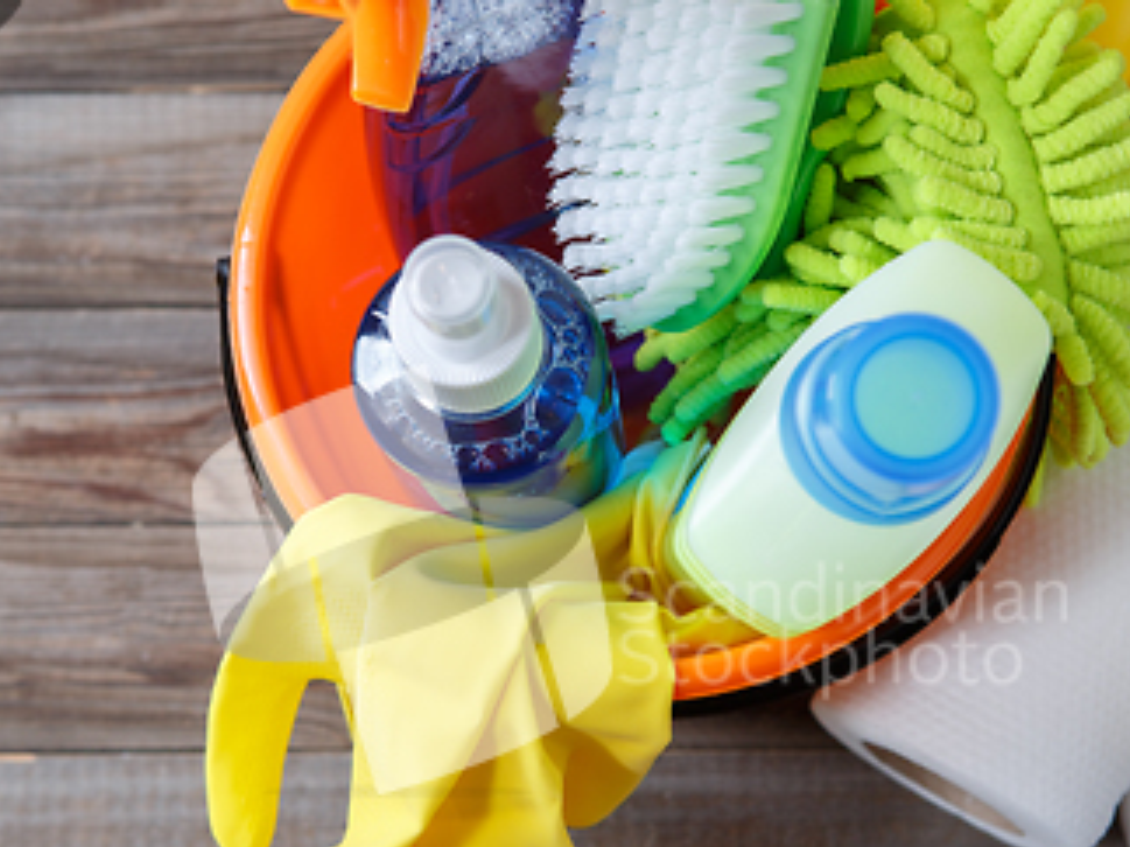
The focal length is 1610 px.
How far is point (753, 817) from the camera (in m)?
0.61
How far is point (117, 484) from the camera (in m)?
0.63
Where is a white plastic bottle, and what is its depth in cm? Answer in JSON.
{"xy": [862, 442], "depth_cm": 37.4}
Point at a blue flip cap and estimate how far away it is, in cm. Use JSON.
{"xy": [890, 418], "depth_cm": 37.5}
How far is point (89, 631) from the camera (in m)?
0.62
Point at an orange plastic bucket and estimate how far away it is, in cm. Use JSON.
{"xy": [313, 348], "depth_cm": 50.4}
